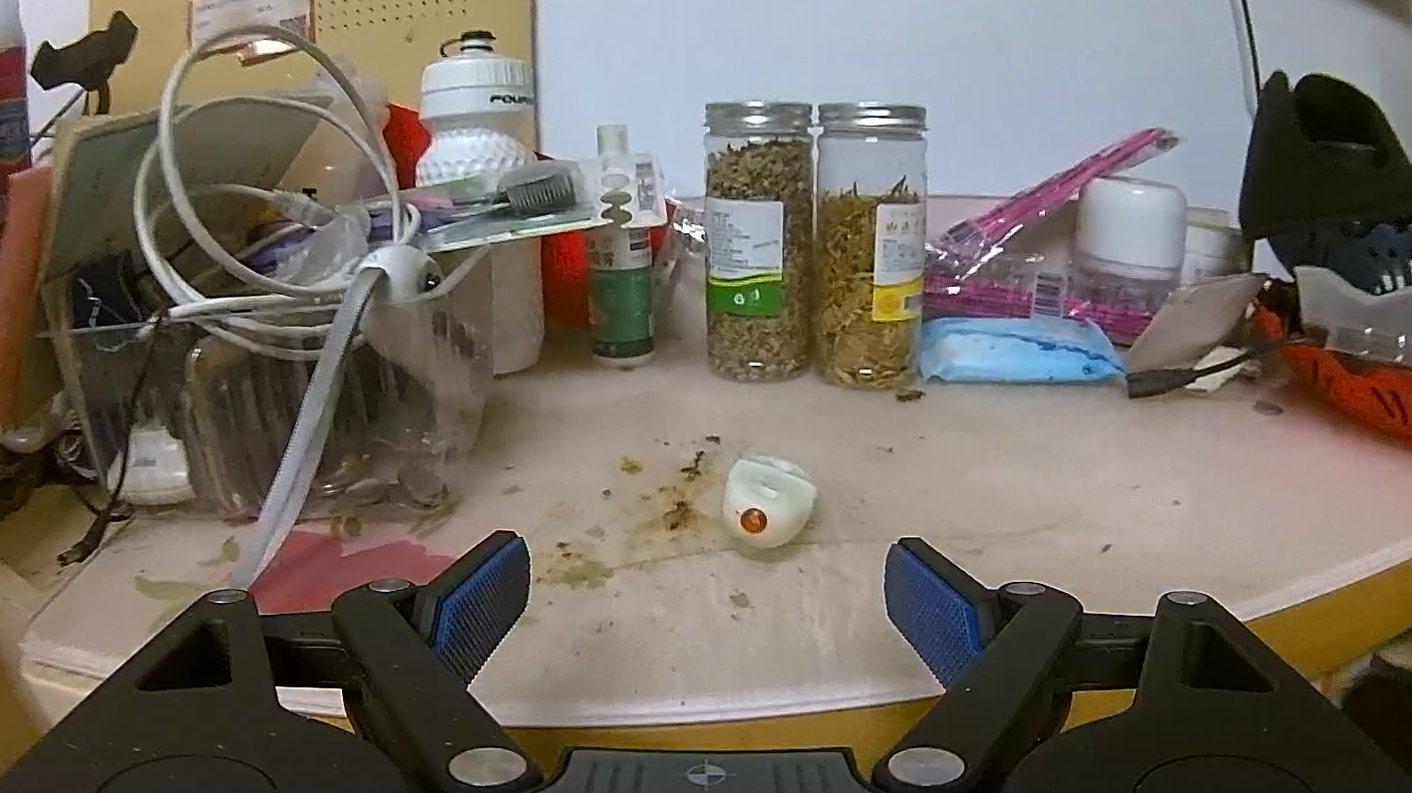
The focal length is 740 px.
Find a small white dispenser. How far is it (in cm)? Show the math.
Position in the image: (769, 502)
Edge pixels: (722, 495), (814, 514)
Span in pixels = √((814 − 722)² + (514 − 495)²) = 94 px
Real span ≈ 3.0 cm
Distance = focal length × real span / span in pixels = 740 × 3.0 / 94 = 23.6 cm
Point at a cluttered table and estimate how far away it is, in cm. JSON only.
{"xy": [1058, 491], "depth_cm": 27.0}
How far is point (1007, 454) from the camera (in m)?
0.305
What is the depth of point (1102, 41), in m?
0.518
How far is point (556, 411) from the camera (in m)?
0.362
